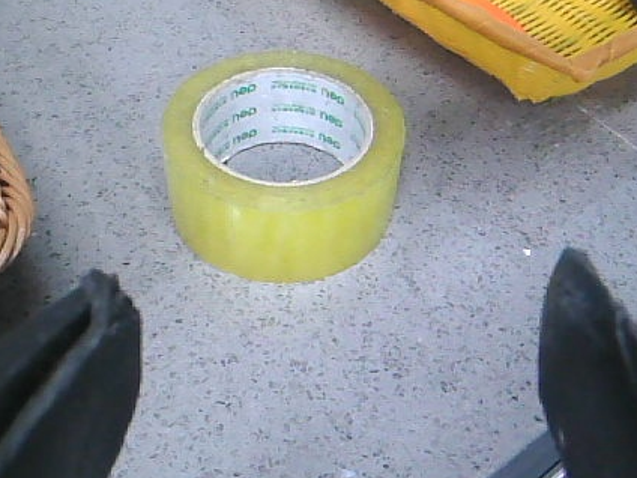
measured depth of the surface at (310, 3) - 19 inches
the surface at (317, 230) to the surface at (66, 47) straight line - 9 inches
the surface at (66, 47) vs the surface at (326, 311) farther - The surface at (66, 47)
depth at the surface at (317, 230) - 12 inches
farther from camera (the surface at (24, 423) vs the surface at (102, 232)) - The surface at (102, 232)
